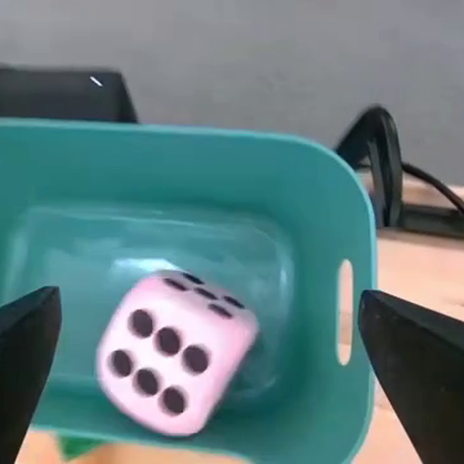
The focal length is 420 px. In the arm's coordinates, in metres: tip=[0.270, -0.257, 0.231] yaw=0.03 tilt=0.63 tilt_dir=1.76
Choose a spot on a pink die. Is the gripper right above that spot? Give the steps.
Pink die: pixel (173, 348)
Going straight down, the gripper lands at: (220, 328)
Offset right in the image ≈ -0.029 m
Offset up in the image ≈ -0.012 m
Image right, in the arm's axes = (cos(yaw), sin(yaw)) = (cos(0.03), sin(0.03)) = (1.000, 0.030)
Image up, in the arm's axes = (-sin(yaw), cos(yaw)) = (-0.030, 1.000)
Move = offset right * image right + offset up * image up = -0.029 * (1.000, 0.030) + (-0.012) * (-0.030, 1.000) = (-0.029, -0.013) m
Goal = tip + move = (0.270, -0.257) + (-0.029, -0.013) = (0.241, -0.270) m
Length of the move = sqrt((-0.029)^2 + (-0.013)^2) = 0.032 m
Lined up (within 0.02 m)? 0.032 >= 0.02, so no
